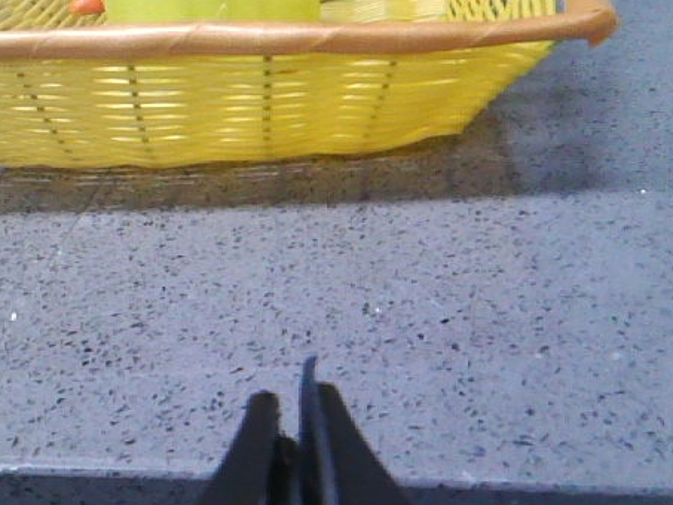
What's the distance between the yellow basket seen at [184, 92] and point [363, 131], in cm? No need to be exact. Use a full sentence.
The Euclidean distance from the yellow basket seen at [184, 92] to point [363, 131] measures 7cm.

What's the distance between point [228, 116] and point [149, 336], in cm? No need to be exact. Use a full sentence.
The Euclidean distance from point [228, 116] to point [149, 336] measures 9cm.

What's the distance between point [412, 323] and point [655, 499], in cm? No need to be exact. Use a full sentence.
The Euclidean distance from point [412, 323] to point [655, 499] measures 8cm.

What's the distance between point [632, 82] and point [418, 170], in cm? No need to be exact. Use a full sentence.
The Euclidean distance from point [632, 82] to point [418, 170] measures 13cm.

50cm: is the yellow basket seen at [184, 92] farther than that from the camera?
No.

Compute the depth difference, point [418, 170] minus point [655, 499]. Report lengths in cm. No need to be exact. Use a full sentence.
How much farther point [418, 170] is than point [655, 499] from the camera: 12cm.

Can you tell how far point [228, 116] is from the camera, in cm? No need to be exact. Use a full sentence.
The depth of point [228, 116] is 26cm.

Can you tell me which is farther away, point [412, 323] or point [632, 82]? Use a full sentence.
In this photo, of point [412, 323] and point [632, 82], the more distant one is point [632, 82].

